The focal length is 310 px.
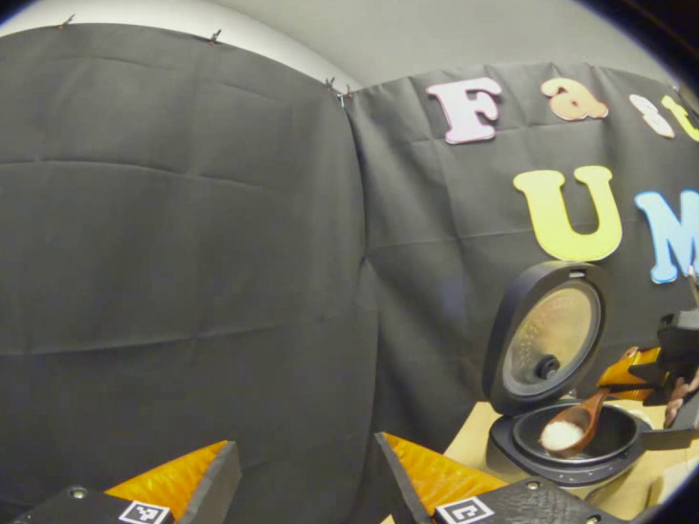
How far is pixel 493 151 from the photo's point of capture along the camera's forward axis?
3.009 ft

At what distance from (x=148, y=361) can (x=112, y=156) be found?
1.576ft

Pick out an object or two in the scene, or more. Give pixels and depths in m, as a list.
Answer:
- rice cooker (535, 455): 0.272 m

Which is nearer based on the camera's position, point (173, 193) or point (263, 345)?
point (173, 193)

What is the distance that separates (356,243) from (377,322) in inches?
12.30

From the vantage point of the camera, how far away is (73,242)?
373 mm

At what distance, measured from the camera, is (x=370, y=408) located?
36.13 inches

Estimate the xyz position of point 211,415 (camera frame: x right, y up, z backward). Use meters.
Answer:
(-0.284, -0.369, -0.519)

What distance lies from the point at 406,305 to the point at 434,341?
0.17 metres

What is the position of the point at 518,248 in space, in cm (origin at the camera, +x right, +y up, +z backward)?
(53.1, 5.8, -84.9)

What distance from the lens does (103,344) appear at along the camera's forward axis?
0.39 metres

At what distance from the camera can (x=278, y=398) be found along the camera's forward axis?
0.66 m

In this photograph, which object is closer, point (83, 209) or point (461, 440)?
point (83, 209)

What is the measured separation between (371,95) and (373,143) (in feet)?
1.02

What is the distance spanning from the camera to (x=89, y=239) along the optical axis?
1.314 feet

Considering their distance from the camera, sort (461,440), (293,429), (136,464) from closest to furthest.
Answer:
(136,464)
(461,440)
(293,429)

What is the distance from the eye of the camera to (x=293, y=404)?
69.2 cm

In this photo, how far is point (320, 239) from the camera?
0.90 m
